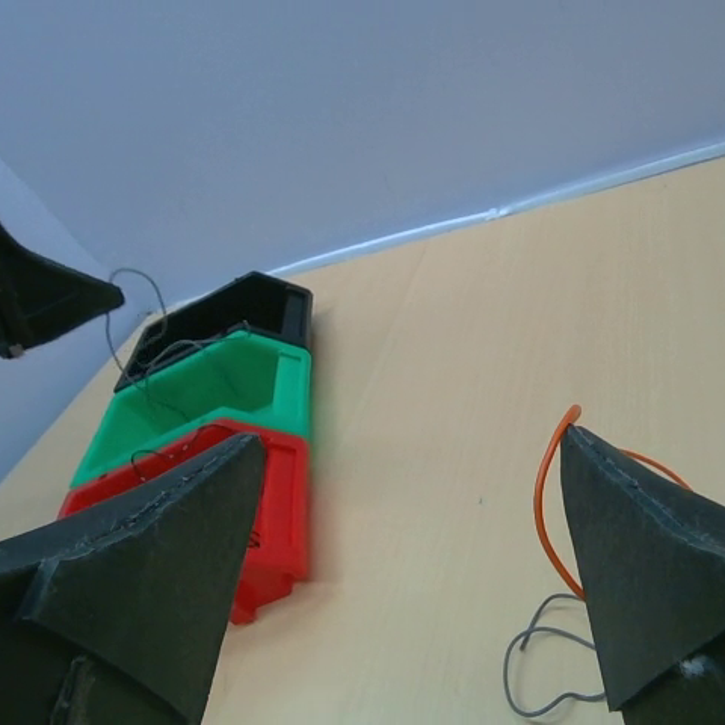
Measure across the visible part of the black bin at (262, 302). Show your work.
Physical size ≈ 18.6 cm
Opposite edges: (137, 343), (312, 303)
Apparent size = √((312 - 137)² + (343 - 303)²) = 180 px
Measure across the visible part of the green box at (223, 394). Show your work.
Physical size ≈ 18.3 cm
Opposite edges: (102, 420), (309, 377)
Apparent size = √((309 - 102)² + (420 - 377)²) = 211 px
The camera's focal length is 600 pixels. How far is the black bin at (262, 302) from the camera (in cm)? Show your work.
Distance = focal length × physical size / apparent size = 600 × 18.6 / 180 = 62.0 cm
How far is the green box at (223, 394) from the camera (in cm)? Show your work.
Distance = focal length × physical size / apparent size = 600 × 18.3 / 211 = 52.0 cm
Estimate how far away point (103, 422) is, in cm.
50.9
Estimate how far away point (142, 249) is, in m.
0.881
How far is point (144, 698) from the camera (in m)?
0.088
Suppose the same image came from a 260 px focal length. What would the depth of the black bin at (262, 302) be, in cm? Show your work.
Distance = focal length × physical size / apparent size = 260 × 18.6 / 180 = 26.9 cm
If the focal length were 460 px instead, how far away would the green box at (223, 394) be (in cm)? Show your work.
Distance = focal length × physical size / apparent size = 460 × 18.3 / 211 = 39.9 cm
